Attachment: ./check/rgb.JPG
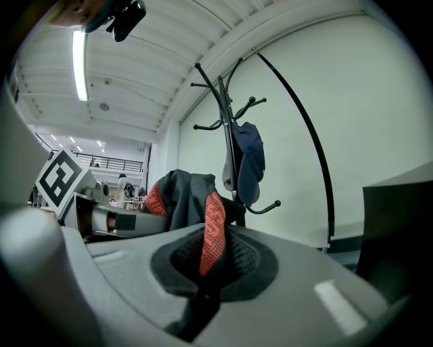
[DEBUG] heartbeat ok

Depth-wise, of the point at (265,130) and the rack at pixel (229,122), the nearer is the rack at pixel (229,122).
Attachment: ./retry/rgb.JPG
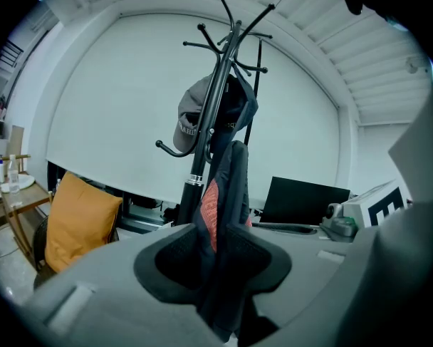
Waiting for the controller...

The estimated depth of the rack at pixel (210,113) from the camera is 0.237m.
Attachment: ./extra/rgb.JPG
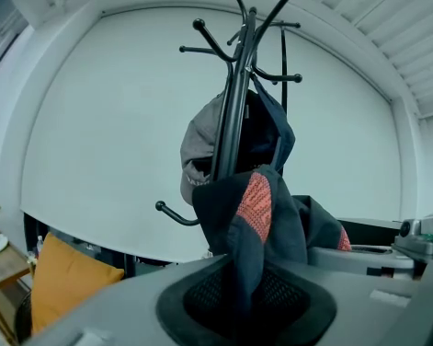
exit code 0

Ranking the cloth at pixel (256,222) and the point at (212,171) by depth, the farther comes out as the point at (212,171).
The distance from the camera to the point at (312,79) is 0.750m.
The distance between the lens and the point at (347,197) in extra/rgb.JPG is 0.630m.
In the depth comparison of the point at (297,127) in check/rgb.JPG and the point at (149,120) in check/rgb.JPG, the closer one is the point at (297,127) in check/rgb.JPG.
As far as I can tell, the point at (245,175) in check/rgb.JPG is 0.243m from the camera.
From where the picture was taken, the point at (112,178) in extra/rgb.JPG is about 0.589m away.
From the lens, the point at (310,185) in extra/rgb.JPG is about 0.626m away.
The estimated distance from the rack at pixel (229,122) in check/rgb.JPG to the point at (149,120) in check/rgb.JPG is 2.689m.
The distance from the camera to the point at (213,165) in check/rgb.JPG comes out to 0.998m.
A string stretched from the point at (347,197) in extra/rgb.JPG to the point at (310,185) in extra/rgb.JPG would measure 0.326m.
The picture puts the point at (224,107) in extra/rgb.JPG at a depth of 0.258m.
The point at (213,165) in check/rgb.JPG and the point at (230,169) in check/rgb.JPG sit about 0.684m from each other.
